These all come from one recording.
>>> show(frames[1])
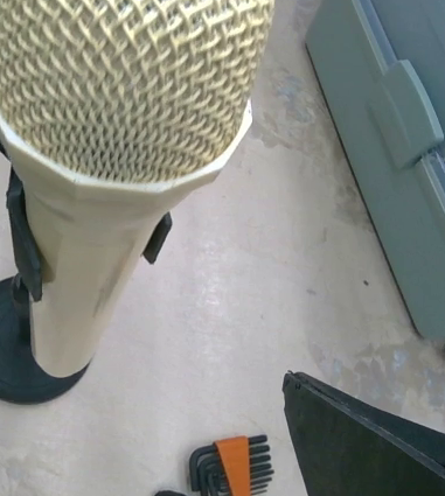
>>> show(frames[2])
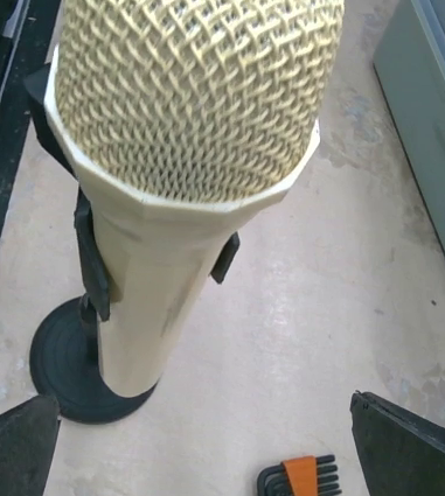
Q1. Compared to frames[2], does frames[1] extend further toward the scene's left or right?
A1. Right

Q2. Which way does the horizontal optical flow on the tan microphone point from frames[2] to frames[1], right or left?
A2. Left

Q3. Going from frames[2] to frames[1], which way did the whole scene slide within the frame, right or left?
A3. Left

